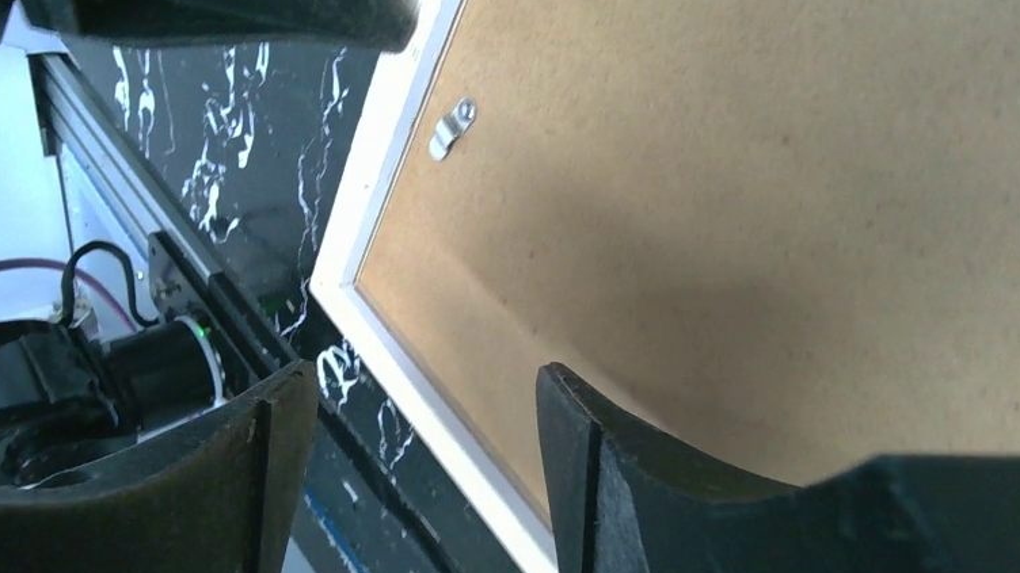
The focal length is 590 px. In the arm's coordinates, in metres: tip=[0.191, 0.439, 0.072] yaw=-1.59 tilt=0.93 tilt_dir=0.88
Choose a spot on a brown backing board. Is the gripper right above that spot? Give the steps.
Brown backing board: at (714, 221)
Spot straight below the gripper: (525, 331)
Gap right in the picture ≈ 0.050 m
Gap up in the picture ≈ 0.041 m
Picture right, in the arm's axes = (cos(yaw), sin(yaw)) = (cos(-1.59), sin(-1.59)) = (-0.019, -1.000)
Picture up, in the arm's axes = (-sin(yaw), cos(yaw)) = (1.000, -0.019)
Move = gap right × picture right + gap up × picture up = 0.050 × (-0.019, -1.000) + 0.041 × (1.000, -0.019) = (0.040, -0.051) m
Goal = tip + move = (0.191, 0.439) + (0.040, -0.051) = (0.231, 0.388) m
Distance to move = √(0.040² + (-0.051)²) = 0.065 m
Lined up (within 0.02 m)? 0.065 ≥ 0.02, so no
